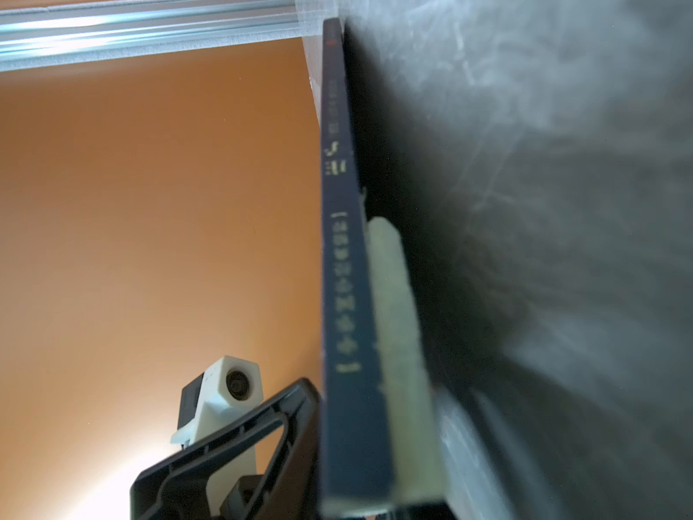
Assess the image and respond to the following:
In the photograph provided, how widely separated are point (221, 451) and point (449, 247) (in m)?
0.106

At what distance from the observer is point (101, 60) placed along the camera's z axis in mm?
415

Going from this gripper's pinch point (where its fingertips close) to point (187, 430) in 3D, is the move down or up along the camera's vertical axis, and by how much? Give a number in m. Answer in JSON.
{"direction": "down", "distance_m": 0.046}

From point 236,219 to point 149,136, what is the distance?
0.542ft

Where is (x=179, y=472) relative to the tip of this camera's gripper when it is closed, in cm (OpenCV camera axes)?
(-6.2, 2.4, 1.3)

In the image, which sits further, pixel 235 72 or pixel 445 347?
pixel 235 72

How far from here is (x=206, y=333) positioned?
41.1cm

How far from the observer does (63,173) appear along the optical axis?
407mm

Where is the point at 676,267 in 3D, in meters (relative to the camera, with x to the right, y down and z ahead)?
(0.035, 0.001, 0.030)

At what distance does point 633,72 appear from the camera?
3.0cm

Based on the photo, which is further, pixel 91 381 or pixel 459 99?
pixel 91 381

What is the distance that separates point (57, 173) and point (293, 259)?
1.101 ft

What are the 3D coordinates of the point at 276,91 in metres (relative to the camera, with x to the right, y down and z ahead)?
(-0.105, -0.239, 0.439)

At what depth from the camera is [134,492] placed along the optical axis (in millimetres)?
111

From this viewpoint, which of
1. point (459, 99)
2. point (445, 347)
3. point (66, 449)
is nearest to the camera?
point (459, 99)

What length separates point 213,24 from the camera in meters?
0.418

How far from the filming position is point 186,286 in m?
0.409

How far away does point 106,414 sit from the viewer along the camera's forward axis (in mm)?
402

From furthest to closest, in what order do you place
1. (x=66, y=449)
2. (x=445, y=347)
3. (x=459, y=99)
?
(x=66, y=449) > (x=445, y=347) > (x=459, y=99)

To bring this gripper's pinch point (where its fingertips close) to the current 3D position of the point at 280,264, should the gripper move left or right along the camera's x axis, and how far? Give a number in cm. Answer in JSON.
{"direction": "left", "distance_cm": 9.6}

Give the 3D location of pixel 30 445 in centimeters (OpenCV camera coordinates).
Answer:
(-40.5, 22.3, 39.2)

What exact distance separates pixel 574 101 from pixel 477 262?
1.46 inches

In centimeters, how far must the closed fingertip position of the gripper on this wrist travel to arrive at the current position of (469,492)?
5.0

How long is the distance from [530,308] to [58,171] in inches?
22.34

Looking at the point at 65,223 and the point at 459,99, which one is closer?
the point at 459,99

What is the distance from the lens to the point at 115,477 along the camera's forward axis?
0.400m

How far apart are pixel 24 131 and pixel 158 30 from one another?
22.2cm
